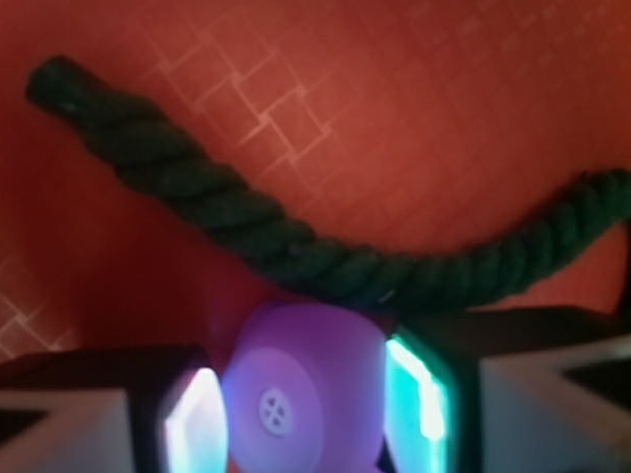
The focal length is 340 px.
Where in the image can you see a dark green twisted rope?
(297, 251)

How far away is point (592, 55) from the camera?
80 millimetres

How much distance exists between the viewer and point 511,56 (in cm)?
7.2

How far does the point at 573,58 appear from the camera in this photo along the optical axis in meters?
0.08

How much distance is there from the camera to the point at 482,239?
8.0 cm

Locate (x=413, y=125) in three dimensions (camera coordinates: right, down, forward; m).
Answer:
(0.020, -0.022, 0.069)

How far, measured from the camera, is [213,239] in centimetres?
5.4

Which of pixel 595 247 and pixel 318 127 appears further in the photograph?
pixel 595 247

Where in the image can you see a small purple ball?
[297,402]

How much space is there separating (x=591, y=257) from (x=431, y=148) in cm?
6.5

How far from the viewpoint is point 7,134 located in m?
0.05

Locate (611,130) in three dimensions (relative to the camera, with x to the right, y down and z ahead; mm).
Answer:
(80, -29, 87)

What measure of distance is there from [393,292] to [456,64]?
1.88 inches

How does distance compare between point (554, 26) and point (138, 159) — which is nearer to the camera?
point (138, 159)

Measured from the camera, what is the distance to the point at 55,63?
43 mm

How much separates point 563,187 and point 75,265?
0.361 ft

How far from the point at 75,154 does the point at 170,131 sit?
1.9 centimetres

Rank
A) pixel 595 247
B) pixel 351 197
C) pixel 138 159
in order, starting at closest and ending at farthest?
1. pixel 138 159
2. pixel 351 197
3. pixel 595 247

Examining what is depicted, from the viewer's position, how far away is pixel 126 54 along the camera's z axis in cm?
5.1
